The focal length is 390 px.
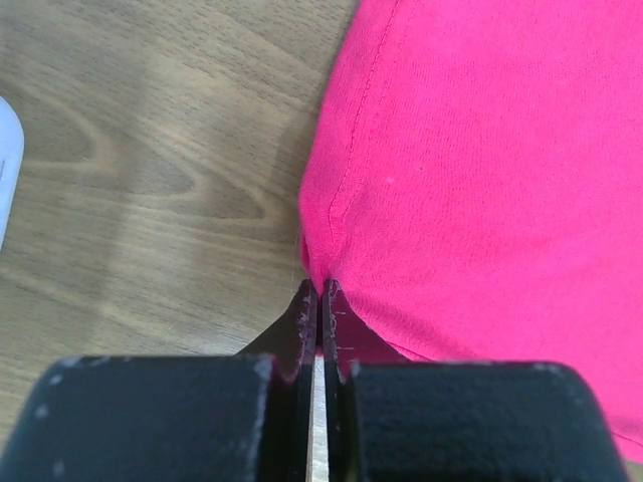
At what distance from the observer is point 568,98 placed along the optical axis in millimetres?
149

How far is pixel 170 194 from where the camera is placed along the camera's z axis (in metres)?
0.143

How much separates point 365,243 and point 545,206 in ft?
0.243

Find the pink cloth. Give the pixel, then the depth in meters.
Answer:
(482,181), 0.150 meters

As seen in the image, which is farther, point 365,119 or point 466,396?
point 365,119

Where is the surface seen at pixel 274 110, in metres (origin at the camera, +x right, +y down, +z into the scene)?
(-0.017, -0.046, 0.142)

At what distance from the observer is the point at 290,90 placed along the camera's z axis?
14.1cm

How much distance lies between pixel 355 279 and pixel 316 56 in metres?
0.082

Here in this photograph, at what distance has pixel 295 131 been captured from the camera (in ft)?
0.472

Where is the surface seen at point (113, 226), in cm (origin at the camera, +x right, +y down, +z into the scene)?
(-7.7, -0.4, 14.3)

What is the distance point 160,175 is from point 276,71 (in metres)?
0.056

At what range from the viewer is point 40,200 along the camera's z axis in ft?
0.455

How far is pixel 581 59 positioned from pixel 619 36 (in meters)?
0.016

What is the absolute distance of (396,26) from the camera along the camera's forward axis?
13.8 cm

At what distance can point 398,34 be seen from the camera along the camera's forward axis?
139mm

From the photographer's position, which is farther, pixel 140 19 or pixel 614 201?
pixel 614 201

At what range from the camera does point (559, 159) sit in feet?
0.500
